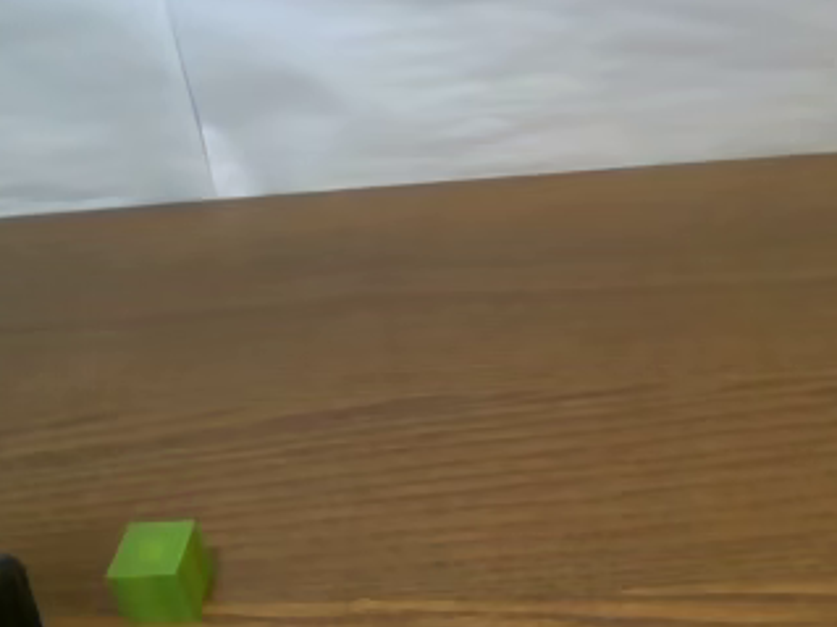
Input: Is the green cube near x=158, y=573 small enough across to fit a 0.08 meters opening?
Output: yes
